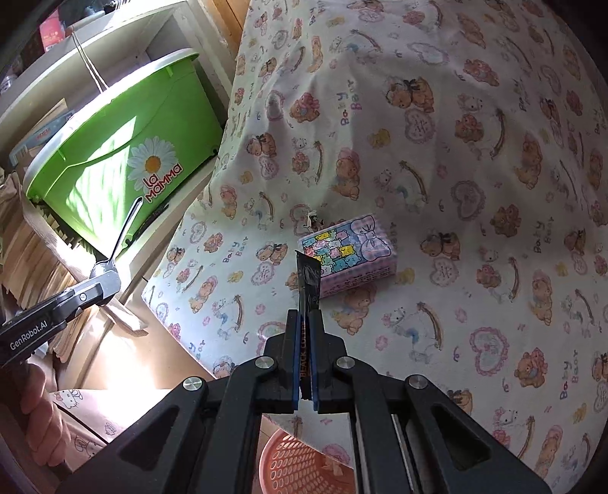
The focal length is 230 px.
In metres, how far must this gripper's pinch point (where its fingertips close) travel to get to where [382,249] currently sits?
0.081

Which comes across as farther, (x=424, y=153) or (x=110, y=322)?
(x=110, y=322)

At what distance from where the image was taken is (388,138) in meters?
0.164

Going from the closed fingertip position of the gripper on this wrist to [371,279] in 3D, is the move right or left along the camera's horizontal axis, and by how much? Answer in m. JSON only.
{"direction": "right", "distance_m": 0.053}

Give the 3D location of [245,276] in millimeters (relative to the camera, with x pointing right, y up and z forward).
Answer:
(-62, -21, 241)

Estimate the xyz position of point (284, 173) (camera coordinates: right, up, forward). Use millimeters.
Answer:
(-22, 92, 246)

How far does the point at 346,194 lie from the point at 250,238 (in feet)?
0.414

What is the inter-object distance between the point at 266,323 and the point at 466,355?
0.532 feet

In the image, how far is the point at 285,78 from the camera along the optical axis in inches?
7.58

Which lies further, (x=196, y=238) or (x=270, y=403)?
(x=196, y=238)

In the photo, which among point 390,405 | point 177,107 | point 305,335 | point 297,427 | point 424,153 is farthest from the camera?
point 177,107

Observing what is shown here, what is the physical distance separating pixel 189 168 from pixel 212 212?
8.66 inches

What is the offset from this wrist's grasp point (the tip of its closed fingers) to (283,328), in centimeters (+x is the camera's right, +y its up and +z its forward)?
(-1.8, -2.4, 5.8)

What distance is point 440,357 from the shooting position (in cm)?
12.9

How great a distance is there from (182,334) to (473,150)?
32.4 centimetres

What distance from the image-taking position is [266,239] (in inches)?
10.37

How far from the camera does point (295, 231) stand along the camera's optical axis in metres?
0.253

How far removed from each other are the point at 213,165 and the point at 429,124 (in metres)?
0.440

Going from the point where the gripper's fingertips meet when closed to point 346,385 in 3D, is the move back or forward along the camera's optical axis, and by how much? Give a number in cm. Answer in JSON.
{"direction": "back", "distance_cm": 5.7}

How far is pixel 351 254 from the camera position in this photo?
174 millimetres

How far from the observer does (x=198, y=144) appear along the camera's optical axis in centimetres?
44.1

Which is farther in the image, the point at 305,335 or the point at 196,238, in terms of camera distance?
the point at 196,238

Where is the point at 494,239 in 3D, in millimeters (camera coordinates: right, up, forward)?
(169, 14, 155)

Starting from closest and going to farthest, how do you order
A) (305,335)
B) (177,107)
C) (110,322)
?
(305,335) < (110,322) < (177,107)

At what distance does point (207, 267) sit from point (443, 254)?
0.258 meters

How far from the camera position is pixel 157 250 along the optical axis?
384mm

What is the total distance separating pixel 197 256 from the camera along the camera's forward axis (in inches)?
11.56
